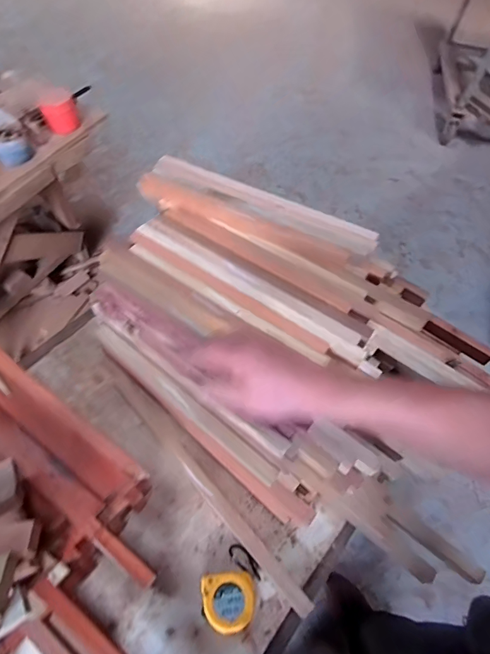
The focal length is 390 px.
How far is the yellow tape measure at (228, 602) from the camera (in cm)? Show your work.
Endpoints: (229, 571), (228, 635)
True span ≈ 8.6 cm
Span in the image = √((229 − 228)² + (635 − 571)²) = 64 px
Depth = focal length × true span ÷ span in the image = 390 × 8.6 ÷ 64 = 52.4 cm
